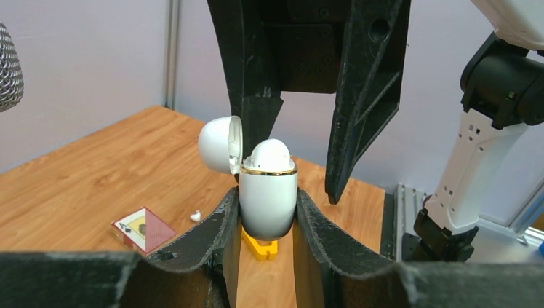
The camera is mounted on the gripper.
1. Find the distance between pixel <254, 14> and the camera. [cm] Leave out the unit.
16.2
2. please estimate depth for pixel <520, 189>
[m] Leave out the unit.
0.748
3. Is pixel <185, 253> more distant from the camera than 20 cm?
no
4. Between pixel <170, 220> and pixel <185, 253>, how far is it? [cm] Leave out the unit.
53.4
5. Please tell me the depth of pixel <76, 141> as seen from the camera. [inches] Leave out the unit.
28.1
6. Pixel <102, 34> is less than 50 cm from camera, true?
no
